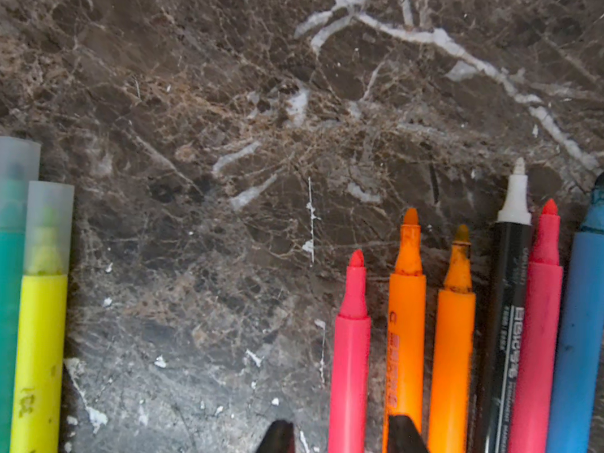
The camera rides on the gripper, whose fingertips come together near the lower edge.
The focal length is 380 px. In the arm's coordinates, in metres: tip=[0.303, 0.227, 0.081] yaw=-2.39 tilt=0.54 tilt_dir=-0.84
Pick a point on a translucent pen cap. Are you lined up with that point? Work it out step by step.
Translucent pen cap: pixel (49, 195)
Going straight down, the gripper lands at: (339, 369)
Error right in the image ≈ -0.119 m
Error up in the image ≈ 0.065 m
Image right, in the arm's axes = (cos(yaw), sin(yaw)) = (cos(-2.39), sin(-2.39)) = (-0.731, -0.683)
Image up, in the arm's axes = (-sin(yaw), cos(yaw)) = (0.683, -0.731)
Move = error right × image right + error up × image up = -0.119 × (-0.731, -0.683) + 0.065 × (0.683, -0.731) = (0.131, 0.034) m
Goal = tip + move = (0.303, 0.227) + (0.131, 0.034) = (0.434, 0.261) m
Length of the move = √(0.131² + 0.034²) = 0.135 m
Lined up (within 0.02 m)? 0.135 ≥ 0.02, so no
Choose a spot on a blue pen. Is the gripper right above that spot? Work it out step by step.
Blue pen: pixel (592, 247)
Going straight down, the gripper lands at: (339, 369)
Error right in the image ≈ 0.103 m
Error up in the image ≈ 0.047 m
Image right, in the arm's axes = (cos(yaw), sin(yaw)) = (cos(-2.39), sin(-2.39)) = (-0.731, -0.683)
Image up, in the arm's axes = (-sin(yaw), cos(yaw)) = (0.683, -0.731)
Move = error right × image right + error up × image up = 0.103 × (-0.731, -0.683) + 0.047 × (0.683, -0.731) = (-0.043, -0.105) m
Goal = tip + move = (0.303, 0.227) + (-0.043, -0.105) = (0.260, 0.122) m
Length of the move = √((-0.043)² + (-0.105)²) = 0.113 m
Lined up (within 0.02 m)? 0.113 ≥ 0.02, so no
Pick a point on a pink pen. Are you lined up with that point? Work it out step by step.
Pink pen: pixel (543, 273)
Going straight down, the gripper lands at: (339, 369)
Error right in the image ≈ 0.082 m
Error up in the image ≈ 0.037 m
Image right, in the arm's axes = (cos(yaw), sin(yaw)) = (cos(-2.39), sin(-2.39)) = (-0.731, -0.683)
Image up, in the arm's axes = (-sin(yaw), cos(yaw)) = (0.683, -0.731)
Move = error right × image right + error up × image up = 0.082 × (-0.731, -0.683) + 0.037 × (0.683, -0.731) = (-0.035, -0.083) m
Goal = tip + move = (0.303, 0.227) + (-0.035, -0.083) = (0.268, 0.144) m
Length of the move = √((-0.035)² + (-0.083)²) = 0.090 m
Lined up (within 0.02 m)? 0.090 ≥ 0.02, so no
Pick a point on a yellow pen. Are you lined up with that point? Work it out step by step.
Yellow pen: pixel (42, 325)
Going straight down, the gripper lands at: (339, 369)
Error right in the image ≈ -0.119 m
Error up in the image ≈ 0.016 m
Image right, in the arm's axes = (cos(yaw), sin(yaw)) = (cos(-2.39), sin(-2.39)) = (-0.731, -0.683)
Image up, in the arm's axes = (-sin(yaw), cos(yaw)) = (0.683, -0.731)
Move = error right × image right + error up × image up = -0.119 × (-0.731, -0.683) + 0.016 × (0.683, -0.731) = (0.098, 0.070) m
Goal = tip + move = (0.303, 0.227) + (0.098, 0.070) = (0.401, 0.297) m
Length of the move = √(0.098² + 0.070²) = 0.120 m
Lined up (within 0.02 m)? 0.120 ≥ 0.02, so no
